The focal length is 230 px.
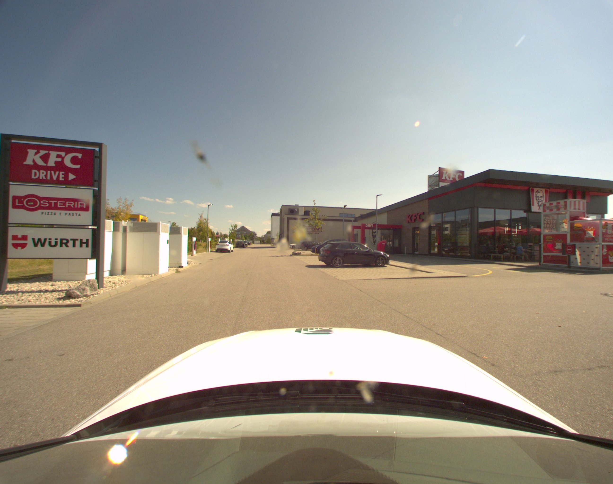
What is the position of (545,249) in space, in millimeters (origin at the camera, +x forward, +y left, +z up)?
(13640, -13938, -537)

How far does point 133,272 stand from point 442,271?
13771 mm

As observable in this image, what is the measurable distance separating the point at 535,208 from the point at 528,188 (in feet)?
5.70

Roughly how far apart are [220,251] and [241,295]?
2587 cm

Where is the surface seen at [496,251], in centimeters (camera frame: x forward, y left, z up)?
(1834, -1484, -88)

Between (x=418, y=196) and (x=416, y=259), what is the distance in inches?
341

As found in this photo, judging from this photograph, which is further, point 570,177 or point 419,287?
point 570,177

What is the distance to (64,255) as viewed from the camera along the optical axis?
664 cm

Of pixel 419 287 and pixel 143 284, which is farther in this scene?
pixel 143 284

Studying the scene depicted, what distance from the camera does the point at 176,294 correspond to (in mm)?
6710

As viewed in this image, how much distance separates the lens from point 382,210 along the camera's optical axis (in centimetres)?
3121

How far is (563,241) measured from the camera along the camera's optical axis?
1280 cm

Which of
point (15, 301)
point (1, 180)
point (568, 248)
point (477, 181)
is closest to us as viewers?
point (15, 301)

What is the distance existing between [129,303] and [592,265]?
1989cm

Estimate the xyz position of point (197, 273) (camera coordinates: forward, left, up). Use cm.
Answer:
(1159, 573, -162)

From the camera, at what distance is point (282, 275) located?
9.80 metres

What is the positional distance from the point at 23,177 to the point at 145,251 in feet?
13.5

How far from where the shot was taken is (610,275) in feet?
33.8

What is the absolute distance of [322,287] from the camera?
7144mm

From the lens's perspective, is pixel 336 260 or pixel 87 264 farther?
pixel 336 260

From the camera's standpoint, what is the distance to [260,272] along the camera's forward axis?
11121 millimetres

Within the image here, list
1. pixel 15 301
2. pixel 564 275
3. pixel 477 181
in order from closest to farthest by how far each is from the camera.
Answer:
pixel 15 301 → pixel 564 275 → pixel 477 181

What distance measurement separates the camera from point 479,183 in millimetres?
17789
